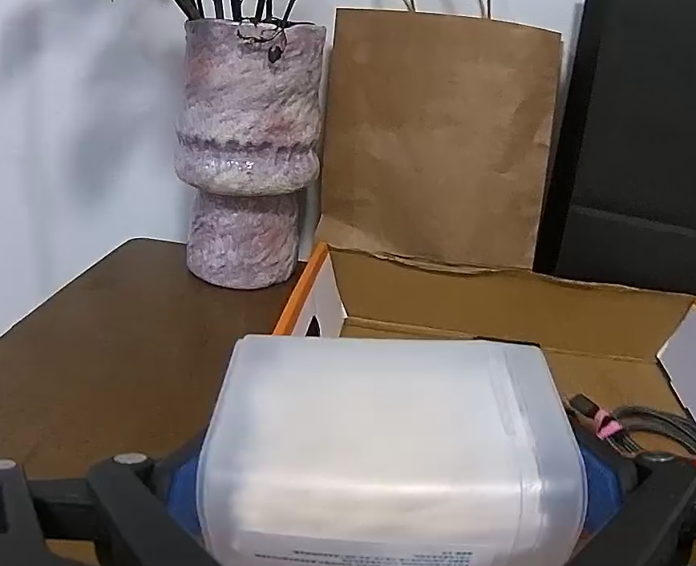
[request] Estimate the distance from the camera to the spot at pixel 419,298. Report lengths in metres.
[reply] 0.49 meters.
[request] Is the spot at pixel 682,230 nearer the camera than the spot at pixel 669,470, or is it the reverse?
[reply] The spot at pixel 669,470.
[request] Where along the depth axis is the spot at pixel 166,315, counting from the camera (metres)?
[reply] 0.50 meters.
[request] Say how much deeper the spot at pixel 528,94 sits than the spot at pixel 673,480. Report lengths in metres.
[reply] 0.40 meters.
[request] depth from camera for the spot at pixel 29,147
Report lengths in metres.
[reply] 0.66 meters.
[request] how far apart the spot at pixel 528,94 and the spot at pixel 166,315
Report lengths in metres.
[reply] 0.36 meters.
